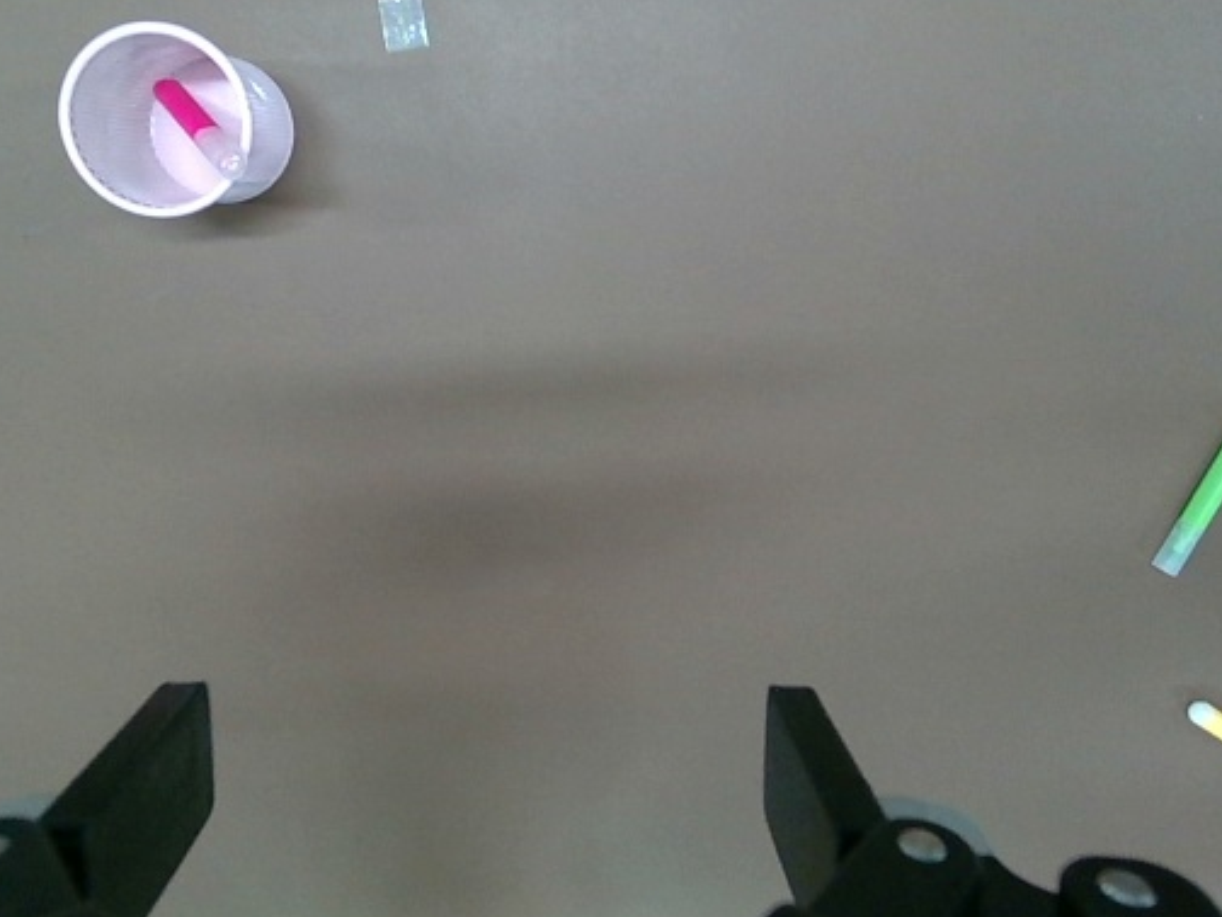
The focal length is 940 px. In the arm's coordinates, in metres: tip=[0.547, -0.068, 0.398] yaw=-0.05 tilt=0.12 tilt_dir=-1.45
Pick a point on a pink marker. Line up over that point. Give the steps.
Pink marker: at (173, 98)
Going straight down, the gripper lands at: (518, 314)
Gap right in the image ≈ -0.185 m
Gap up in the image ≈ 0.128 m
Image right, in the arm's axes = (cos(yaw), sin(yaw)) = (cos(-0.05), sin(-0.05)) = (0.999, -0.050)
Image up, in the arm's axes = (-sin(yaw), cos(yaw)) = (0.050, 0.999)
Move = gap right · image right + gap up · image up = -0.185 · (0.999, -0.050) + 0.128 · (0.050, 0.999) = (-0.178, 0.137) m
New position = tip + move = (0.547, -0.068) + (-0.178, 0.137) = (0.369, 0.069) m
Length of the move = √((-0.178)² + 0.137²) = 0.225 m
Already lined up (within 0.02 m)? 0.225 ≥ 0.02, so no
